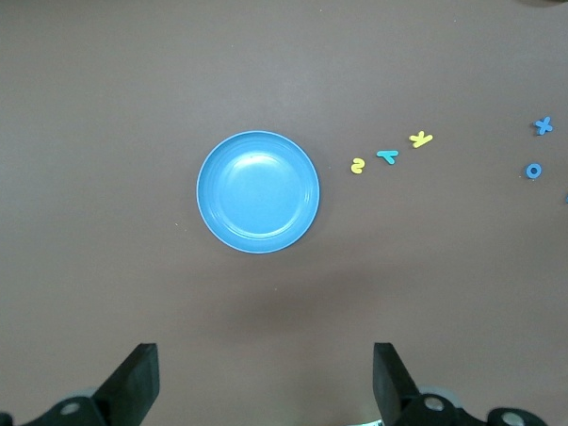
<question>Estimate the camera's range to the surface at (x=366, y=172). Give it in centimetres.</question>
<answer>60.6 cm</answer>
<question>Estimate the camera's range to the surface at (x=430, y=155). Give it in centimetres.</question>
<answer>60.2 cm</answer>
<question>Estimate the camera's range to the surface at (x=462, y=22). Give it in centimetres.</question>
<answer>57.1 cm</answer>
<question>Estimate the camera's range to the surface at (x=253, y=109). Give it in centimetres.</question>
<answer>59.3 cm</answer>
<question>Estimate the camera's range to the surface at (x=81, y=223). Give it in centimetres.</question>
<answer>62.0 cm</answer>
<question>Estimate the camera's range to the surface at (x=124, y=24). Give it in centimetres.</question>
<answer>57.5 cm</answer>
